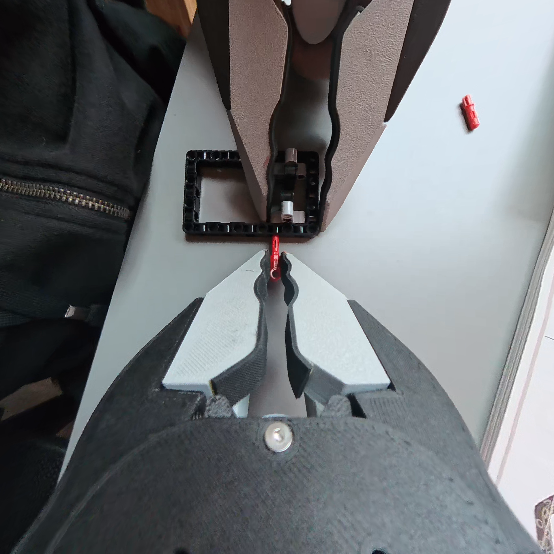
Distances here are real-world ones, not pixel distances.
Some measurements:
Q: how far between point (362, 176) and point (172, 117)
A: It comes to 144 millimetres.
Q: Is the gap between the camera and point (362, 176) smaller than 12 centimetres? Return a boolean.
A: false
